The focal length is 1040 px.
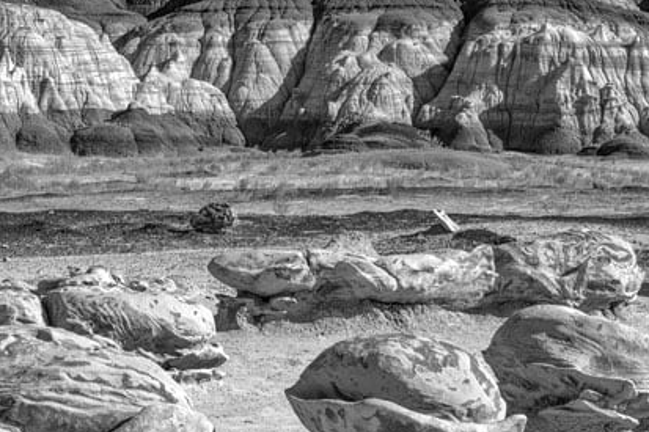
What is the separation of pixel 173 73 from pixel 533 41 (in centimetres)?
2309

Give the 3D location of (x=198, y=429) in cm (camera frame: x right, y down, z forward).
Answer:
(-59, 101, 493)

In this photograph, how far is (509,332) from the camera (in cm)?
681

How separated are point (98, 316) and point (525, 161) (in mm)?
39231

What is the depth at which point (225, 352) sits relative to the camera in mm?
9066

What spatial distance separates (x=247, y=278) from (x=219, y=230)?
6956 millimetres

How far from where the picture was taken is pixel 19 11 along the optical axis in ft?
224

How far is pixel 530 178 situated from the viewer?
3322 cm

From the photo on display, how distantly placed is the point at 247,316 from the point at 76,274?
70.7 inches

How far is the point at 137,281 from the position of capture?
396 inches

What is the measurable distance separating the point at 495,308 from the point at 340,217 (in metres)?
8.93

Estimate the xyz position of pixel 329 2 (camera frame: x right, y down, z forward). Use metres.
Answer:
(0.40, -15.26, 75.10)

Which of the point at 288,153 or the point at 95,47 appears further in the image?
the point at 95,47

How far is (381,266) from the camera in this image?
34.3 ft

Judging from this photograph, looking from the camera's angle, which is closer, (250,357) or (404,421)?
(404,421)

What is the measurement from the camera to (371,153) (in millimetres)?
44508

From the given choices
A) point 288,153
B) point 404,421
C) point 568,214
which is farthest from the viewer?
point 288,153

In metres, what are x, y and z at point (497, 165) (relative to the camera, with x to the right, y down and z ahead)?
(6.64, -1.94, 39.53)

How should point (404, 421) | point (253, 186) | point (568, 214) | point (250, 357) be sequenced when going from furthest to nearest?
point (253, 186) → point (568, 214) → point (250, 357) → point (404, 421)

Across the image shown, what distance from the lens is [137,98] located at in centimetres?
6441

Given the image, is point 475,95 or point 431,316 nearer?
point 431,316

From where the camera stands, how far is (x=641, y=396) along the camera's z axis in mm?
6579

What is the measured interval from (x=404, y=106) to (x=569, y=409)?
5764 cm
